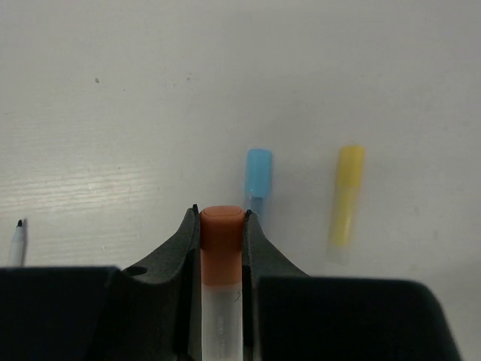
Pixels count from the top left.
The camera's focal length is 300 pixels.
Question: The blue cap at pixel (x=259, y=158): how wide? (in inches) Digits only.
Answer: 0.9

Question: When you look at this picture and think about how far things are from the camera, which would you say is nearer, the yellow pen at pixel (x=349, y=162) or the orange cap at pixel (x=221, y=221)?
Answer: orange cap

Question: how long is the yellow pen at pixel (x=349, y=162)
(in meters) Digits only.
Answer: 0.119

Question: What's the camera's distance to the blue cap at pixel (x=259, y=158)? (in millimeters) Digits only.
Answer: 273

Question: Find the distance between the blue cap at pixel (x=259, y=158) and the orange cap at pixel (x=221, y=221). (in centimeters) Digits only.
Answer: 14.6

